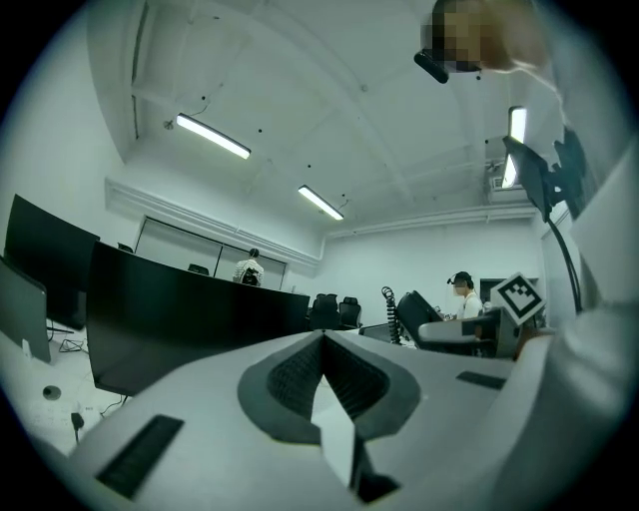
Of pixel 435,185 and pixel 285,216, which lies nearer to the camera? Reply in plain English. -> Pixel 435,185, it seems.
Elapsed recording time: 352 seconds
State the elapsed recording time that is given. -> The elapsed recording time is 352 seconds.
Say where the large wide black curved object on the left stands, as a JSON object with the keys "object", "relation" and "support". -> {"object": "black curved monitor", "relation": "on", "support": "white desk"}
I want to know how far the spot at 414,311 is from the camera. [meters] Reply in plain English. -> Roughly 0.21 meters from the viewpoint.
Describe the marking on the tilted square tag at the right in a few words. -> Black-and-white blocky fiducial pattern
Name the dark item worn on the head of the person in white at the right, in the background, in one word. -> Cap
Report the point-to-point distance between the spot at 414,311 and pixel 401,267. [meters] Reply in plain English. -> approx 3.39 meters
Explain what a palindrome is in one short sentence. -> A palindrome is a word or phrase that reads the same forwards and backwards.
